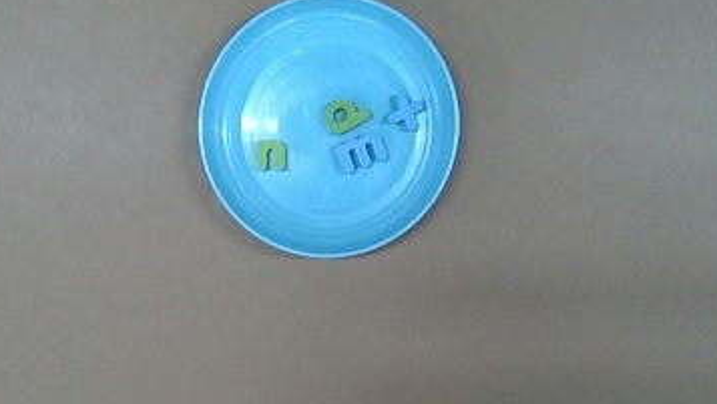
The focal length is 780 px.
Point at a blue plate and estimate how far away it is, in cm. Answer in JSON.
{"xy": [330, 97], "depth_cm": 60.3}
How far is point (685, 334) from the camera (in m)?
0.633
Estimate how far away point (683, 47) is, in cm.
59.8
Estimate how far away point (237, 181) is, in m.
0.611
